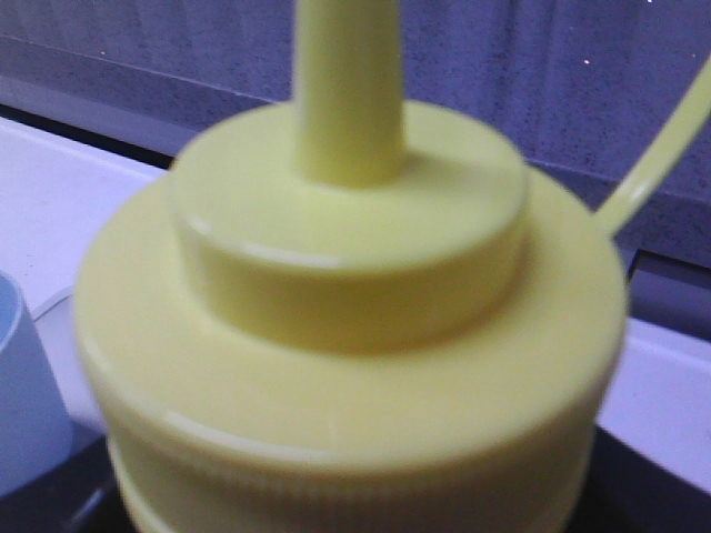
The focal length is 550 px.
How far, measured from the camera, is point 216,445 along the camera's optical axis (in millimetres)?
46

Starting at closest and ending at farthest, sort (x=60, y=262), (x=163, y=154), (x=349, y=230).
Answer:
1. (x=349, y=230)
2. (x=60, y=262)
3. (x=163, y=154)

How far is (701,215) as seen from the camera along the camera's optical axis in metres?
0.29

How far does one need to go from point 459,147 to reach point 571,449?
0.110 ft

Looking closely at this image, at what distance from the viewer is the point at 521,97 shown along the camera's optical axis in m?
0.38

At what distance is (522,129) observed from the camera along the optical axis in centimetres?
34.4

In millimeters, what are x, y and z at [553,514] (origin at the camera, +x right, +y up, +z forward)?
(22, -28, 60)

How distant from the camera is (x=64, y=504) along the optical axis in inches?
2.47

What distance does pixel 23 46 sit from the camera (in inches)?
19.02

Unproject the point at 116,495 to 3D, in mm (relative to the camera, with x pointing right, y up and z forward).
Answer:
(-28, -28, 65)

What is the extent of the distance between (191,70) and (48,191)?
169 millimetres

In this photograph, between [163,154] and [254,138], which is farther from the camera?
[163,154]

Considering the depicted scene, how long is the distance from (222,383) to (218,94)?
38.2 centimetres

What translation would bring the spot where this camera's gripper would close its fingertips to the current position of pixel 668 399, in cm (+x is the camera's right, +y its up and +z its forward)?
(17.1, -4.8, 18.7)

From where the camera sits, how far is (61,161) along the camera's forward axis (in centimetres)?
50.8

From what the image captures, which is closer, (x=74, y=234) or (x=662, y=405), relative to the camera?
(x=662, y=405)

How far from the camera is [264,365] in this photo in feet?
0.17

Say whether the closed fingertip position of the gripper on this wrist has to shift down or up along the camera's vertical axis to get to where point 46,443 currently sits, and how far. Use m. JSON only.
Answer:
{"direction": "down", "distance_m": 0.043}

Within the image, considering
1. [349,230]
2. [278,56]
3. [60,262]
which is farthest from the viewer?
[278,56]

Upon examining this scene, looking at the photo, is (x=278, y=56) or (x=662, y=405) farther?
(x=278, y=56)

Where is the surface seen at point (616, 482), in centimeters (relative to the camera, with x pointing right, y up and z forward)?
(3.2, -2.8, 6.7)

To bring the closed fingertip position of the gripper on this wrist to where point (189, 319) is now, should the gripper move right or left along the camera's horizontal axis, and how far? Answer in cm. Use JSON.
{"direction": "left", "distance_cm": 1.9}

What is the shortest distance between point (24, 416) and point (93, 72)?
0.35 meters

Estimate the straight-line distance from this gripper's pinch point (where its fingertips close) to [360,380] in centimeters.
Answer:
7.0

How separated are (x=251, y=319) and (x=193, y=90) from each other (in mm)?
395

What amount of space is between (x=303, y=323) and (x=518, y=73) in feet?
1.33

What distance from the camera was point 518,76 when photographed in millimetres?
408
